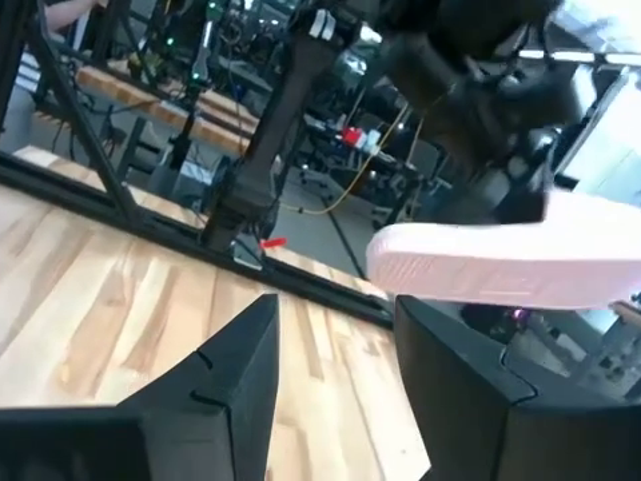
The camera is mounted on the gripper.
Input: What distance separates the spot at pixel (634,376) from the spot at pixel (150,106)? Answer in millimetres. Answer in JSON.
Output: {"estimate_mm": 3611}
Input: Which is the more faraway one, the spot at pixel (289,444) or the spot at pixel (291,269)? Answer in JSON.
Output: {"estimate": "spot at pixel (291,269)"}
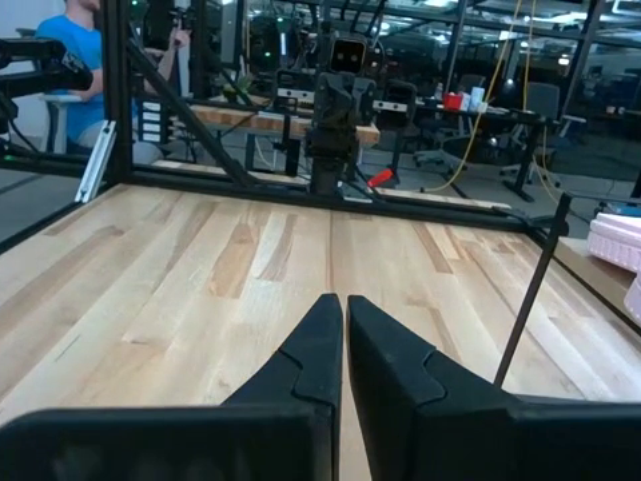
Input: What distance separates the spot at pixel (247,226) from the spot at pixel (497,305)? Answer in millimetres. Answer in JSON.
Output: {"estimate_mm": 357}
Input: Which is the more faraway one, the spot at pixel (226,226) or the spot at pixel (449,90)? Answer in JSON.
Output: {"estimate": "spot at pixel (449,90)"}
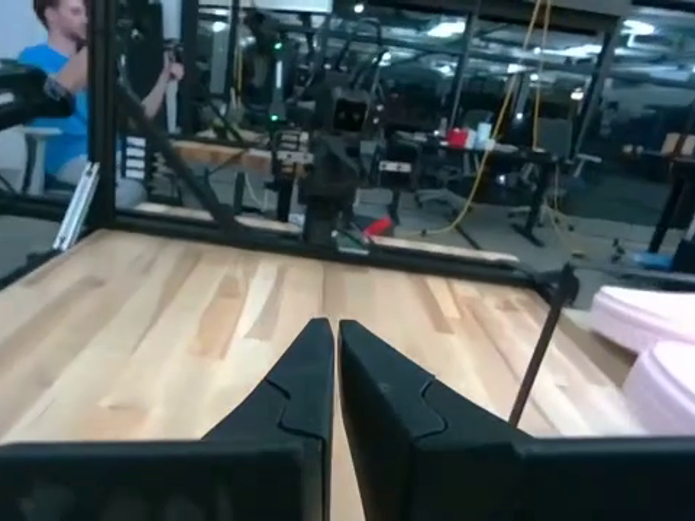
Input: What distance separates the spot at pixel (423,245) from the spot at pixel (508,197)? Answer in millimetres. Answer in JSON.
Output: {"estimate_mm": 4154}
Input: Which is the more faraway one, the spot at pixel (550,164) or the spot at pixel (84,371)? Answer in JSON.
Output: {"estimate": "spot at pixel (550,164)"}
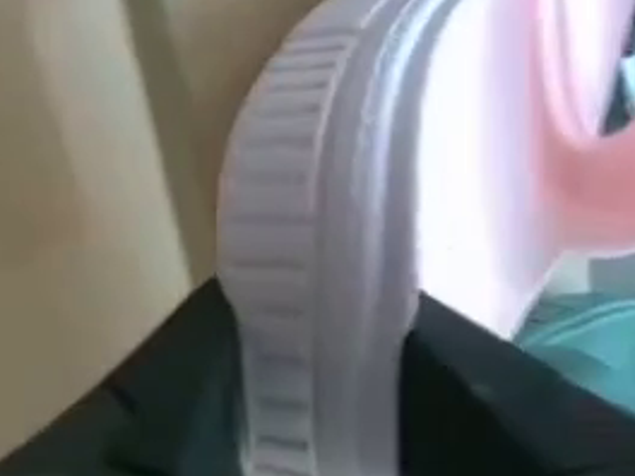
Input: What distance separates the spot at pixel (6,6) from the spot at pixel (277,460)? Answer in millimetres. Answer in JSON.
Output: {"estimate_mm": 225}
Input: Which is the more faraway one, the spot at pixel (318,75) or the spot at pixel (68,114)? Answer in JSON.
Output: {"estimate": "spot at pixel (68,114)"}
